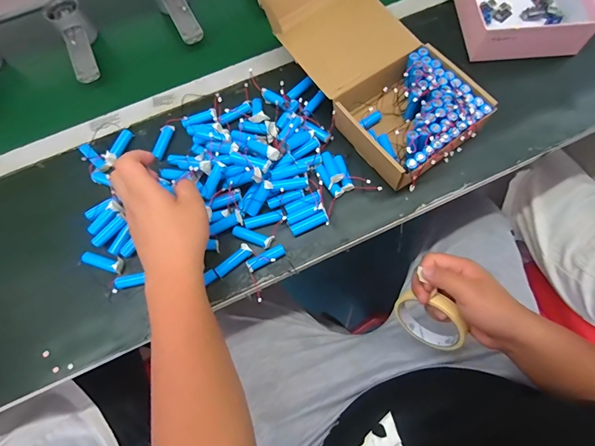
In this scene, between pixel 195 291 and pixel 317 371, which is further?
pixel 317 371

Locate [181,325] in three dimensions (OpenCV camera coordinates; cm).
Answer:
(-11.1, 9.9, 33.9)

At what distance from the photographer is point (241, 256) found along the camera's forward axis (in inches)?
17.32

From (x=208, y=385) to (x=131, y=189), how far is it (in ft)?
0.695

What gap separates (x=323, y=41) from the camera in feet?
1.564

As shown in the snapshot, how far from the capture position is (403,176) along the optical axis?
42.2 cm

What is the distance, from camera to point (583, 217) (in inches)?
23.81

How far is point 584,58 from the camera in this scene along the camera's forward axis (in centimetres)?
51.7

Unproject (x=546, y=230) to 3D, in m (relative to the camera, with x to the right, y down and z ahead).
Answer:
(0.465, 0.014, 0.632)

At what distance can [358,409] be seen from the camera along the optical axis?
1.415 ft

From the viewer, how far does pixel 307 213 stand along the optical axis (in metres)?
0.448

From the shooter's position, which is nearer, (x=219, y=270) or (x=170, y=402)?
(x=170, y=402)

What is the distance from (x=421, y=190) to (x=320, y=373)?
30.6 centimetres

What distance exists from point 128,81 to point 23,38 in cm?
16.4

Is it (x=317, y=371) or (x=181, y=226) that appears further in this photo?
(x=317, y=371)

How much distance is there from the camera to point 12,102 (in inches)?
25.22

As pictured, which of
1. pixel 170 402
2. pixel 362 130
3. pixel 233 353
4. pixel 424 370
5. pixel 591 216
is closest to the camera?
pixel 170 402

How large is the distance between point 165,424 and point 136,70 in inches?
24.84

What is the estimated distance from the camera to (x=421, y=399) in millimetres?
414

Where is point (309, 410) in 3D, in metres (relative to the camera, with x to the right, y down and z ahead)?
(0.018, 0.267, 0.494)

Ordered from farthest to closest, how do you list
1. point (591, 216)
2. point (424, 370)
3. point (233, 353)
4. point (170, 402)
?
point (591, 216)
point (233, 353)
point (424, 370)
point (170, 402)

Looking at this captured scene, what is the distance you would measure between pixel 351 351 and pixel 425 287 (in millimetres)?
201

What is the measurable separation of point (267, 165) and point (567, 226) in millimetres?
559
